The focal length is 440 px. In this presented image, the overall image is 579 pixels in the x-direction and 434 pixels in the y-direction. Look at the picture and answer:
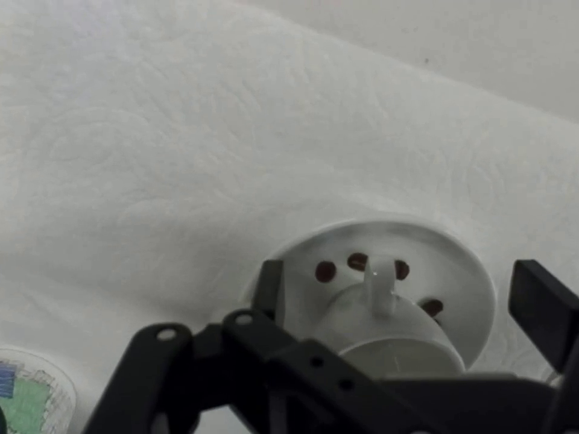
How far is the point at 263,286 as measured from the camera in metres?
0.136

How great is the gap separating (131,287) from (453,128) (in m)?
0.157

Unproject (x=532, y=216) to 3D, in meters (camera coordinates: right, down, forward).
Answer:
(0.112, 0.000, 0.196)

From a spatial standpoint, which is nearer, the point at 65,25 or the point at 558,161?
the point at 65,25

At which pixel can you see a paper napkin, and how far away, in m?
(169, 151), 0.178 m

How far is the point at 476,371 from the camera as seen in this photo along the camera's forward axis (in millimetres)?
241

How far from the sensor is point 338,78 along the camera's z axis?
0.167 meters

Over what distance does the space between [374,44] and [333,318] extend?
10.9 cm

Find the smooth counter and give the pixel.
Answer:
(531,60)

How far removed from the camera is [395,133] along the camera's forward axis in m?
0.177

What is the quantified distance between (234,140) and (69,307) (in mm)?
112

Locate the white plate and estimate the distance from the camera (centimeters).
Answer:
[462, 272], 20.2 centimeters

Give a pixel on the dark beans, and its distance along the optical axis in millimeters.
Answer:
(325, 272), 200 millimeters

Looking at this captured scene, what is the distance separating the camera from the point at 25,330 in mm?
214

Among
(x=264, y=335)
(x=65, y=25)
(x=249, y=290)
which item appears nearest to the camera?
(x=264, y=335)

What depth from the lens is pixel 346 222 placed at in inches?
7.55

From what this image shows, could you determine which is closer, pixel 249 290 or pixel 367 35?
pixel 367 35

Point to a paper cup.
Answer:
(25,392)

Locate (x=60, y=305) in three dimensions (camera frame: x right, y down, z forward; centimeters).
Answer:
(-10.4, 4.0, 20.9)

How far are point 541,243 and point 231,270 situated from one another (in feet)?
0.481

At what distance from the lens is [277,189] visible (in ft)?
0.612

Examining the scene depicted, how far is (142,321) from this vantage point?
21.6cm
